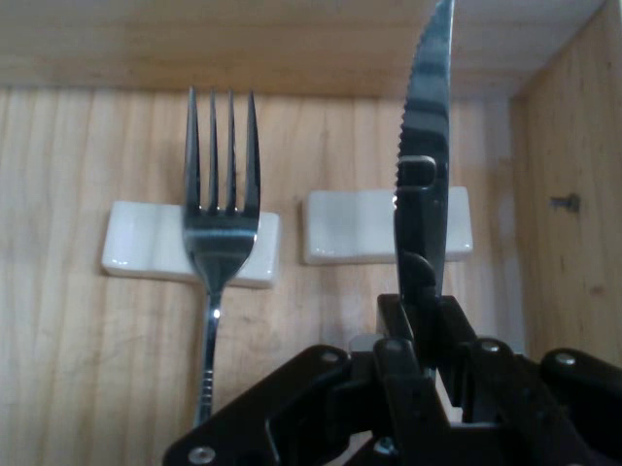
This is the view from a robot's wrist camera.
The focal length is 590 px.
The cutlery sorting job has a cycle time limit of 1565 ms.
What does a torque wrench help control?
It helps control how tightly a bolt or nut is fastened.
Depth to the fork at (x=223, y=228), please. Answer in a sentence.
The depth at the fork at (x=223, y=228) is 24.8 cm.
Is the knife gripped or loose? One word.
Gripped
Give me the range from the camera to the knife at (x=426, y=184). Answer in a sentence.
The camera's distance to the knife at (x=426, y=184) comes out to 16.8 cm.
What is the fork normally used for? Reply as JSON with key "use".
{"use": "picking up and eating food"}
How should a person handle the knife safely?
Hold it by the handle and keep fingers away from the serrated edge.
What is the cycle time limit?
The cycle time limit is 1565 ms.
